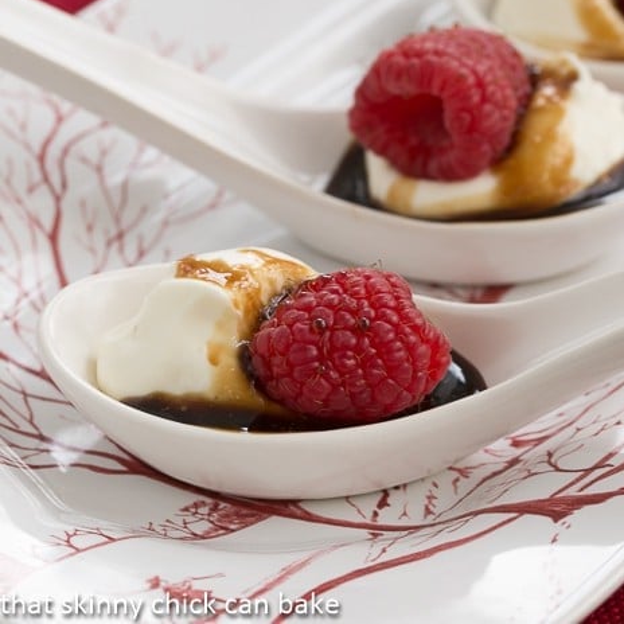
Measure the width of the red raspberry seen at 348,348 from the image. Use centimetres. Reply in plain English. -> The width of the red raspberry seen at 348,348 is 2.2 cm.
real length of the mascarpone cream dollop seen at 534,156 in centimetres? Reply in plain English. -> Taking its longest dimension, the mascarpone cream dollop seen at 534,156 measures about 3.4 cm.
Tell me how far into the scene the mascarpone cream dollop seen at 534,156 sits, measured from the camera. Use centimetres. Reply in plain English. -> The estimated depth of the mascarpone cream dollop seen at 534,156 from the camera is 28.3 cm.
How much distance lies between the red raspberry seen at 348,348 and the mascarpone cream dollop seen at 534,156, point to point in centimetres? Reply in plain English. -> Going straight from the red raspberry seen at 348,348 to the mascarpone cream dollop seen at 534,156 covers 5.7 cm.
